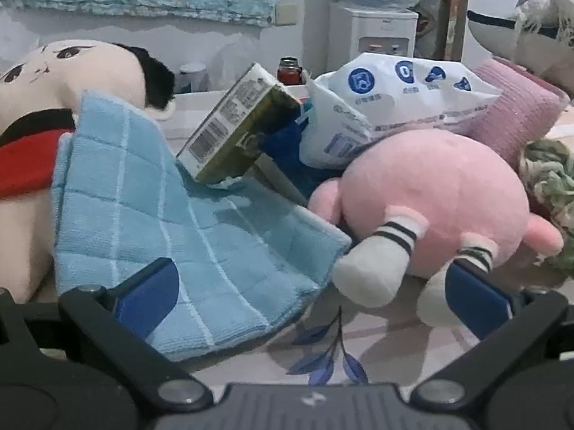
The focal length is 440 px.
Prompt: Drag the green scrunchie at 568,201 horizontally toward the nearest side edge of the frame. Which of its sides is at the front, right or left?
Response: right

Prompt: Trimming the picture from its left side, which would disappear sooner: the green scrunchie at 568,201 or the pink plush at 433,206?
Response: the pink plush

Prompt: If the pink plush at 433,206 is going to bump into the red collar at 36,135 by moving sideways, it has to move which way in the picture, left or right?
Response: left

